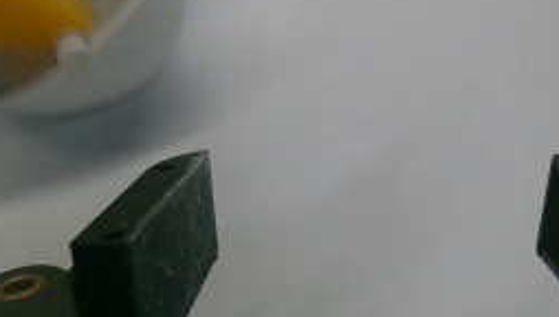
depth from camera for the spot at (144,47)
Close to 15.3 cm.
depth from camera for the spot at (210,278)
Close to 16.0 cm.
depth from camera for the spot at (188,25)
Close to 21.7 cm.
depth from camera for the spot at (285,216)
Close to 17.1 cm.
depth from camera for the spot at (421,238)
Close to 16.8 cm.
depth from camera for the spot at (25,256)
Close to 16.4 cm.
Give an estimate of the distance between the spot at (144,47) and the spot at (421,238).
About 11.2 cm apart.
Please tell me the depth of the spot at (467,67) as seen from the camera.
Estimated at 21.1 cm.
